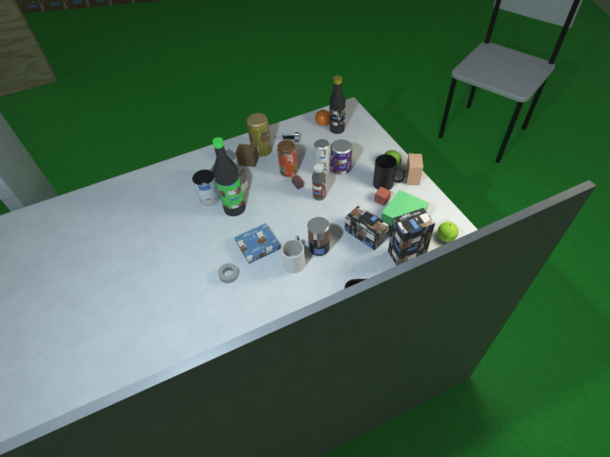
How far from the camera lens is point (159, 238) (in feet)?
4.88

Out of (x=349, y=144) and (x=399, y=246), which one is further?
(x=349, y=144)

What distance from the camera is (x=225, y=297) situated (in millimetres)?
1338

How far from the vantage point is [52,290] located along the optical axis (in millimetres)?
1381

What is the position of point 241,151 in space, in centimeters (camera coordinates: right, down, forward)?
(-23.1, -27.8, 163.4)

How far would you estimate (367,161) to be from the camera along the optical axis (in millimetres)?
1669

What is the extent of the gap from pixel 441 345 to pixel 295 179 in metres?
0.73

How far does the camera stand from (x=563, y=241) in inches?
91.51

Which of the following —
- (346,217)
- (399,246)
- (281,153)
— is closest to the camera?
(399,246)

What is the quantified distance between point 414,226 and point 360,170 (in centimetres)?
44.6

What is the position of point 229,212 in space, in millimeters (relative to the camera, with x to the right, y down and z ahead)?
(-255, -55, 1519)

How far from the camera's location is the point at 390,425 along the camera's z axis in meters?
1.81

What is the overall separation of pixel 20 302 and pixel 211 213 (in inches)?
24.82

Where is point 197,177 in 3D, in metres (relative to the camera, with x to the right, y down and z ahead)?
(-0.360, -0.172, 1.504)

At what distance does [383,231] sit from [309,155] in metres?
0.49

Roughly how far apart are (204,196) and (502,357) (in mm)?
1439

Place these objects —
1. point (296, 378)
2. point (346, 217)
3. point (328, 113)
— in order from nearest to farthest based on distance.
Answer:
point (296, 378) < point (346, 217) < point (328, 113)

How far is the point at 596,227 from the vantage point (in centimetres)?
236.9

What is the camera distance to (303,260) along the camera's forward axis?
53.70 inches

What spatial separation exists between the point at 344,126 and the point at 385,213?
1.661 feet

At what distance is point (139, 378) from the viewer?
1.20 meters

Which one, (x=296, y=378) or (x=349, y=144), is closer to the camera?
(x=296, y=378)
